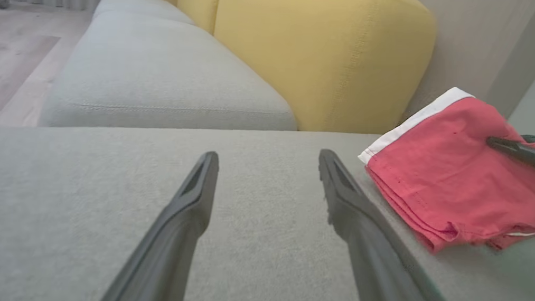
Can you estimate how wide the garment actually is, in cm? -> around 15 cm
Now find how far the garment is from the yellow back cushion. (in cm) -> around 47 cm
